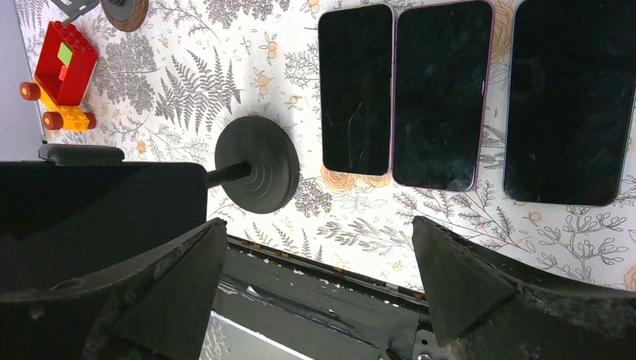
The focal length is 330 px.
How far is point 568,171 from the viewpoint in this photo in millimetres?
234

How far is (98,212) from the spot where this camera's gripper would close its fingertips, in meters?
0.142

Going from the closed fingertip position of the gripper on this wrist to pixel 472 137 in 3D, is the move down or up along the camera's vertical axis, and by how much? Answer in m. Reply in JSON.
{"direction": "up", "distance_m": 0.055}

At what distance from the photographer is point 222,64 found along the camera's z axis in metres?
0.366

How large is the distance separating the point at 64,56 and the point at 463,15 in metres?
0.527

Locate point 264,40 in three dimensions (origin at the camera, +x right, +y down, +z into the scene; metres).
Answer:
(-0.059, -0.148, 0.333)

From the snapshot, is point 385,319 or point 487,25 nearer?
point 487,25

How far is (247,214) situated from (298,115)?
14.7cm

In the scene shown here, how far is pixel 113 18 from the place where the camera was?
16.72 inches

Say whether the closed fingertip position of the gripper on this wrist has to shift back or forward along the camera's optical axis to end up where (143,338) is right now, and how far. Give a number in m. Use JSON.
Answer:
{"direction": "back", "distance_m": 0.069}

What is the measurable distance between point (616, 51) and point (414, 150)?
0.144 metres

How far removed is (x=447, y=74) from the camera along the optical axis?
0.255m

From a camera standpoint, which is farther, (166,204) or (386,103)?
(386,103)

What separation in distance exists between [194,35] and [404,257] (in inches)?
13.43

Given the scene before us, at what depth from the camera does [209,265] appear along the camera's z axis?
126 millimetres

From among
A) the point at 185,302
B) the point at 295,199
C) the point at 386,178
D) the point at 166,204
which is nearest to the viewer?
the point at 185,302

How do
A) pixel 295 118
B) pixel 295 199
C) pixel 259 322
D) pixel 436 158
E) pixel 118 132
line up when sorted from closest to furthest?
pixel 436 158, pixel 295 118, pixel 295 199, pixel 259 322, pixel 118 132

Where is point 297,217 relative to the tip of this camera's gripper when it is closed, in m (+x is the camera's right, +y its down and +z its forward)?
(-0.026, 0.020, 0.221)

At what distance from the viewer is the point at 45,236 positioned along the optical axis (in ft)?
0.576

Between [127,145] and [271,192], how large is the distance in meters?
0.282

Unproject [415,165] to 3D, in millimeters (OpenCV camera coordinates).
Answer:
(83, -16, 286)

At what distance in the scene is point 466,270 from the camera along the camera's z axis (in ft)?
0.309

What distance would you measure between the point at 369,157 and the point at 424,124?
58 mm

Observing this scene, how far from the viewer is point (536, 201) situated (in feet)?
0.815

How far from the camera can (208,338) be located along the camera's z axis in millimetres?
514

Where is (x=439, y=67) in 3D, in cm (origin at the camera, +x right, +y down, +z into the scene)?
(9.4, -9.2, 25.6)

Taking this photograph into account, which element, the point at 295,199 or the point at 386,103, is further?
the point at 295,199
